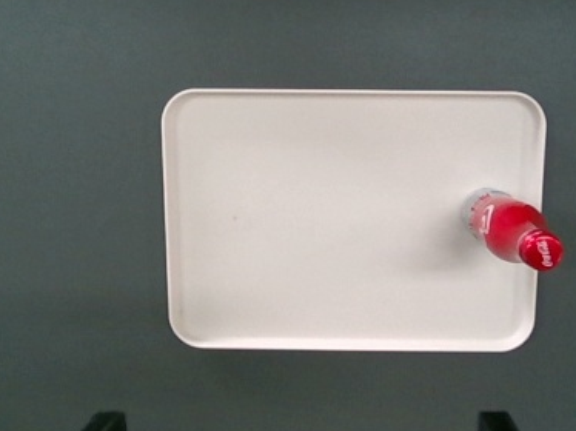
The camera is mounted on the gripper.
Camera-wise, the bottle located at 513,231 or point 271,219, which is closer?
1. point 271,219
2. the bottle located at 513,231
2
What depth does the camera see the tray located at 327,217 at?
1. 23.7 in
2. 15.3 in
1
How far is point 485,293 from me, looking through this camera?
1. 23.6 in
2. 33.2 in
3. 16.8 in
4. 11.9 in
1
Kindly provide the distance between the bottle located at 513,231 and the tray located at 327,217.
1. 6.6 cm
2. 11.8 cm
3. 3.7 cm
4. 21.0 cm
4
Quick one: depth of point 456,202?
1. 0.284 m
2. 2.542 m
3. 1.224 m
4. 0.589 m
4
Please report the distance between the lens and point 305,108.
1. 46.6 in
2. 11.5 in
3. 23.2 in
3
